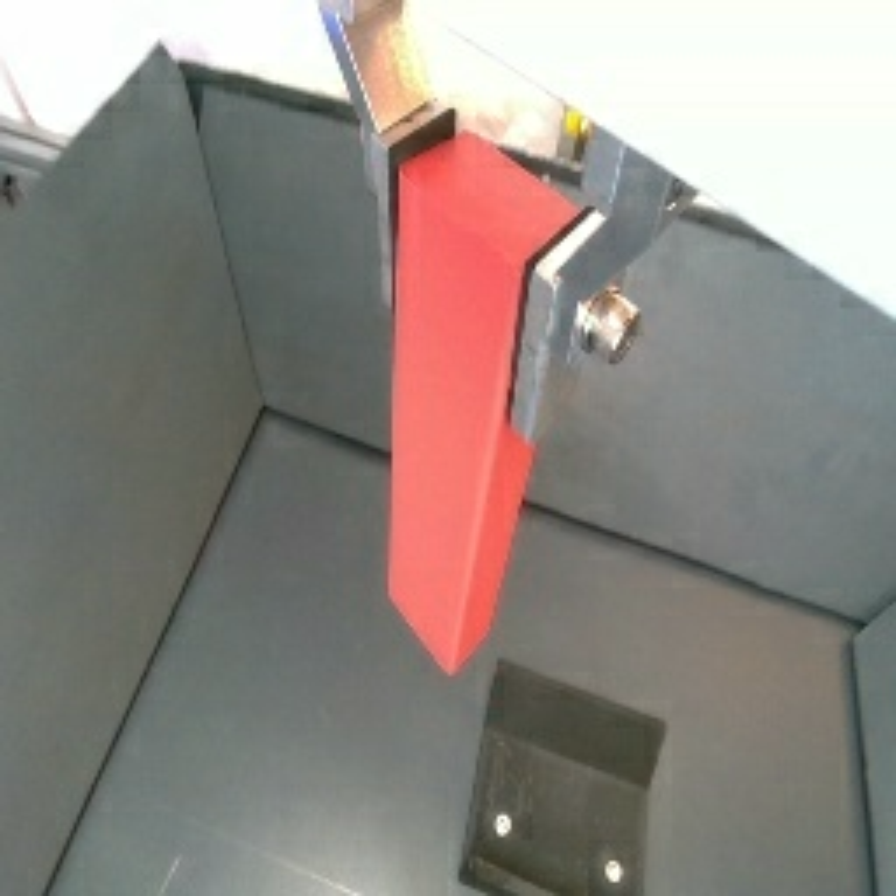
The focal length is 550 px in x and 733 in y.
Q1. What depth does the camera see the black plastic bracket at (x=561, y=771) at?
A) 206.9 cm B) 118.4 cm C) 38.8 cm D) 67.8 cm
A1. C)

